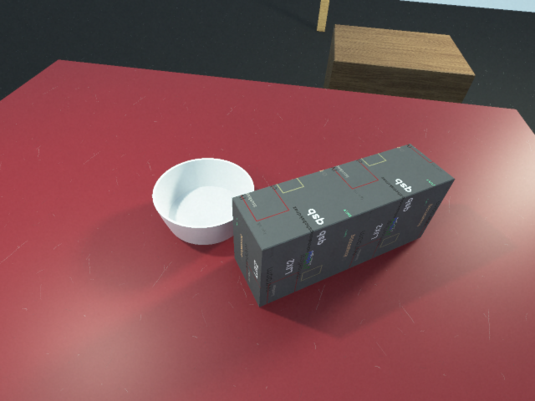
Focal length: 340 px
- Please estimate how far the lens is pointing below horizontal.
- 45°
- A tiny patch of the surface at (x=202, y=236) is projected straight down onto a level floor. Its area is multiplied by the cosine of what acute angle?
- 77°
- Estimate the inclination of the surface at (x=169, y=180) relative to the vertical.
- 11°
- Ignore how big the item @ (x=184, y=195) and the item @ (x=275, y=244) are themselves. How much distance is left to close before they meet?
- 20 millimeters
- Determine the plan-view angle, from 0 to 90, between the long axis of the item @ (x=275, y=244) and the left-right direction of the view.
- 26°
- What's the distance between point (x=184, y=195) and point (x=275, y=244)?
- 222 millimeters
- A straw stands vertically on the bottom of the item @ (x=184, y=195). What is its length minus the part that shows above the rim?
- 42 millimeters
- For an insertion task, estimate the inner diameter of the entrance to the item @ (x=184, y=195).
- 119 millimeters
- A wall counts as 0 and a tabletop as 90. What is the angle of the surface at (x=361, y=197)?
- 90°
